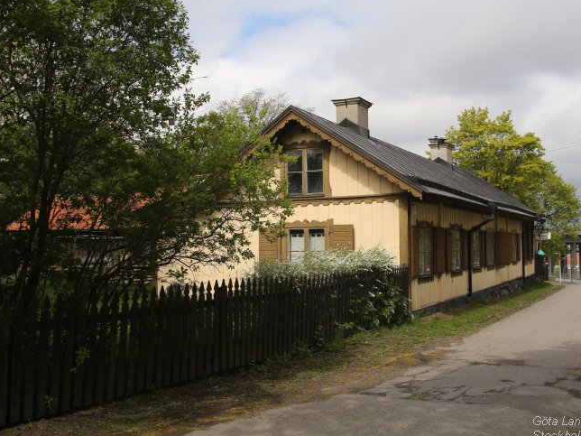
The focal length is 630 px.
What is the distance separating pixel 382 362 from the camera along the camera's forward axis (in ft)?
33.9

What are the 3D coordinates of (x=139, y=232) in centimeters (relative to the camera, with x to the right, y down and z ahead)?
(-177, 17, 740)

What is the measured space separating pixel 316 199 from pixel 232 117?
29.7 feet

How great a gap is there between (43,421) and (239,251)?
10.1ft

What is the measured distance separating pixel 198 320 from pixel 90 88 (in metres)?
3.41

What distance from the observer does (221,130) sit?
309 inches

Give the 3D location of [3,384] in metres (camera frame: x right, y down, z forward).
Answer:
(-2.78, 1.61, 6.16)

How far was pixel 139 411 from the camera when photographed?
23.4 feet

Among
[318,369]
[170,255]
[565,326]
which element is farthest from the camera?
[565,326]

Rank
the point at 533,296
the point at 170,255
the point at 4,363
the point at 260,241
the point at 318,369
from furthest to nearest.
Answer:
the point at 533,296 → the point at 260,241 → the point at 318,369 → the point at 170,255 → the point at 4,363

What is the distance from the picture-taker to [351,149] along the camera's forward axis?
52.5 feet

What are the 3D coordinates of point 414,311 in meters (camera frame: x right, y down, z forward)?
(3.11, 2.35, 15.69)

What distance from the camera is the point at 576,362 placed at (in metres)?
9.83

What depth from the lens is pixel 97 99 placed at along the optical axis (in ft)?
22.0

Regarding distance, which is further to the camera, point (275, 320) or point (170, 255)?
point (275, 320)

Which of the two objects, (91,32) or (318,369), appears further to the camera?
(318,369)

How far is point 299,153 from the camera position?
17182 mm

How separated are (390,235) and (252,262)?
3820 mm

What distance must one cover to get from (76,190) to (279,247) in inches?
407

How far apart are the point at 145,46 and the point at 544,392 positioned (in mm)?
6327

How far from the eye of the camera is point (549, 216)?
50.3 meters

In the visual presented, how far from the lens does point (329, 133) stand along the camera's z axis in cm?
1614

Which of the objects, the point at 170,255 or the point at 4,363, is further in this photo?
the point at 170,255
